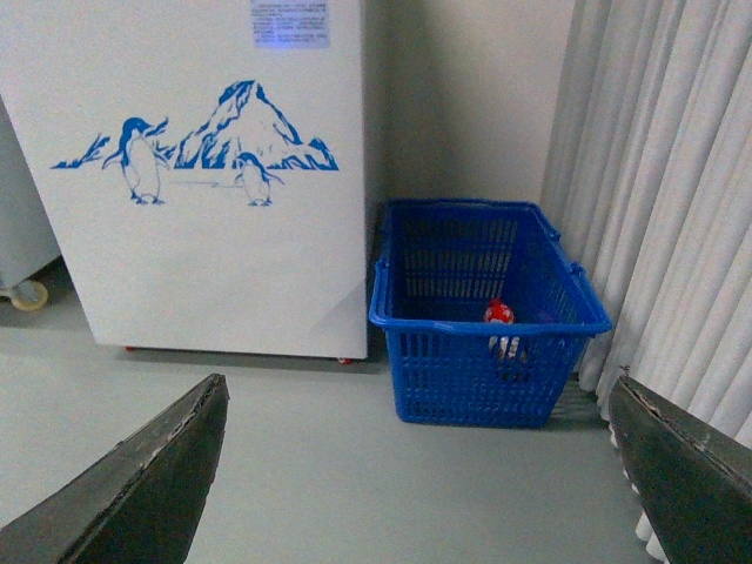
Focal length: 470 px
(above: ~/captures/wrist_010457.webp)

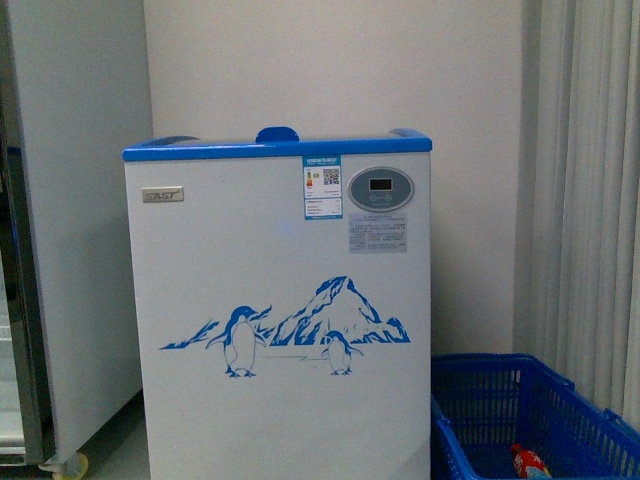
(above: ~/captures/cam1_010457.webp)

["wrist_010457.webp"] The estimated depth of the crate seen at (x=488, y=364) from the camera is 724 millimeters.
